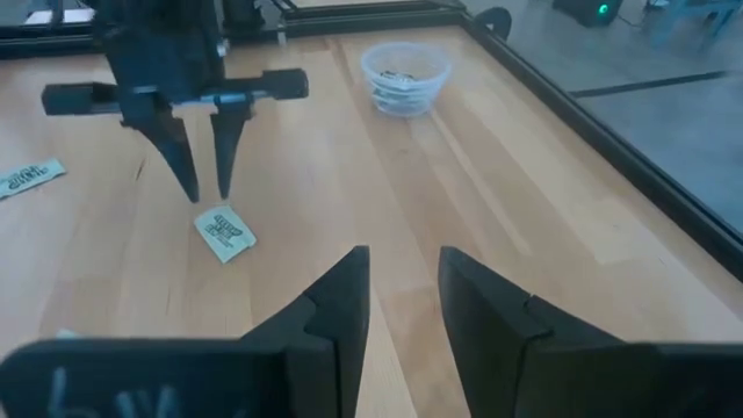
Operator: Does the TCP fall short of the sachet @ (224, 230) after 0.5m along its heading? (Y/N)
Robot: N
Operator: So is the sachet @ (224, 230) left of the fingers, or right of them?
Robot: Easy: left.
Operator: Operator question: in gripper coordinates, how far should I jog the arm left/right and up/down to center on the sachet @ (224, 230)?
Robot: It's 0.137m left and 0.077m down.
